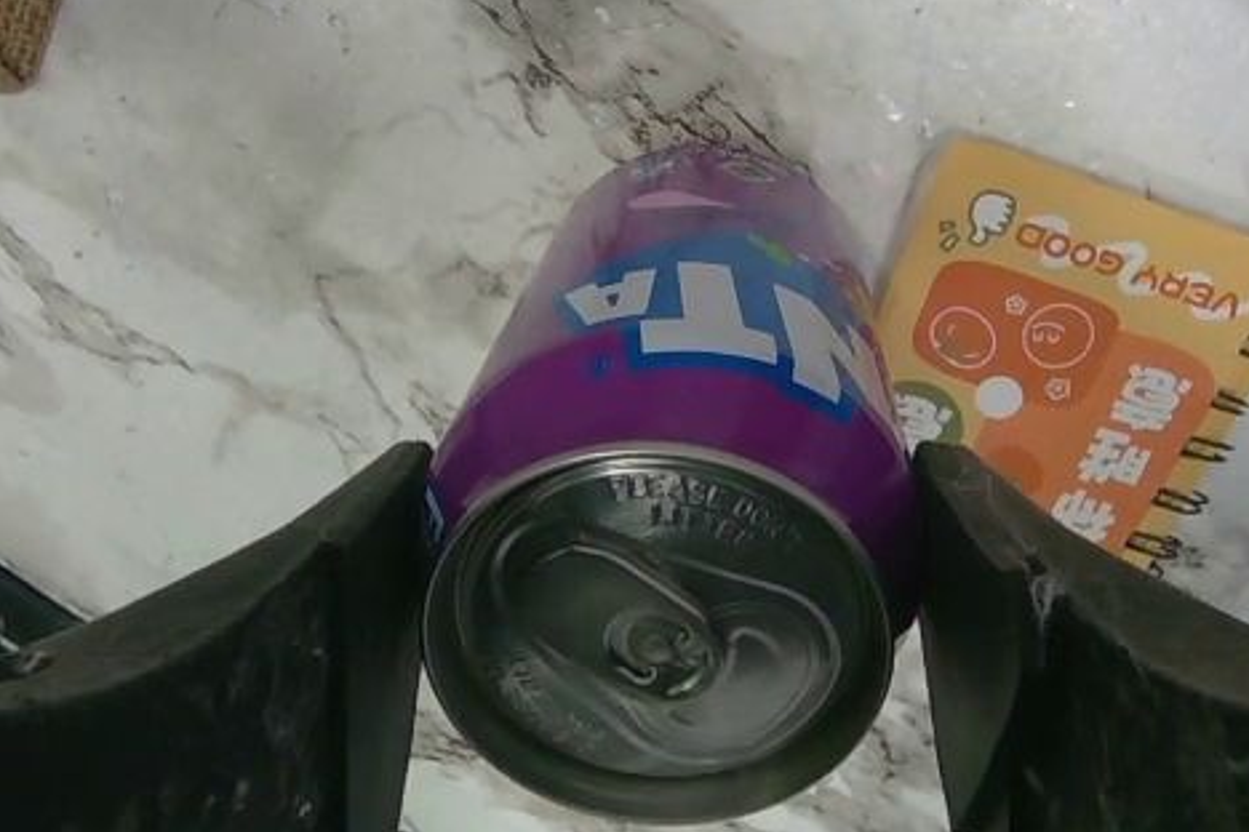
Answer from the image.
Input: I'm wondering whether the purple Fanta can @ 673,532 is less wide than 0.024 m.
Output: No
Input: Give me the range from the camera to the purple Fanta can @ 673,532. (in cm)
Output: 11.2
